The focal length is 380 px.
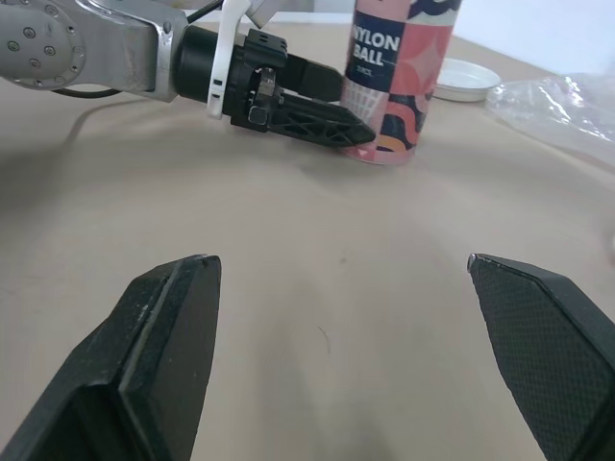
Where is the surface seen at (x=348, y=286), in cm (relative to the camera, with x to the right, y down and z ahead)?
(1.8, 2.7, 17.7)

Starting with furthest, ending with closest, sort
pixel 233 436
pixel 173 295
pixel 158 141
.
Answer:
pixel 158 141 → pixel 233 436 → pixel 173 295

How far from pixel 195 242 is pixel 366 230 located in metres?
0.092

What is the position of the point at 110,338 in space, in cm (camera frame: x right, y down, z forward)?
(-3.2, 1.8, 6.0)

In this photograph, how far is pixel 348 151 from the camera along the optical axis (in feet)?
0.896

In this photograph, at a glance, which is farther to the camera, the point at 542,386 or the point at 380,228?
the point at 380,228

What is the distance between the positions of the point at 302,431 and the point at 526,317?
0.082 meters

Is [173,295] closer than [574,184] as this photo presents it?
Yes

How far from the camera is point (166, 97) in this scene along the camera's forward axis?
256 mm

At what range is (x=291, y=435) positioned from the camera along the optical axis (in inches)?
4.77

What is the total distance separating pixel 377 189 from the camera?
9.68 inches

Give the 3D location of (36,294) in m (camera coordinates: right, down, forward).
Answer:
(-0.116, 0.027, 0.157)

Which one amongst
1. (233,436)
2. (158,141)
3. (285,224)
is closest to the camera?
(233,436)

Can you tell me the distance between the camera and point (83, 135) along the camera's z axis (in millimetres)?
267

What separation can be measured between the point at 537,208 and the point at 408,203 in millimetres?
88

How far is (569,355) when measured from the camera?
0.064 meters

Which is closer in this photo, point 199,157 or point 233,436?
point 233,436

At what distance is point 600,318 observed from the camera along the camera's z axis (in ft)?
0.215

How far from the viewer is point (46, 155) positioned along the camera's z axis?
24.4 cm

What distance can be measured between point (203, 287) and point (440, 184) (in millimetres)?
214

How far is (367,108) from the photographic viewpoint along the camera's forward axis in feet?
0.814

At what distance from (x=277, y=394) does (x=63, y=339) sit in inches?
3.31

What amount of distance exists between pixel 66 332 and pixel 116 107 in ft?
0.750
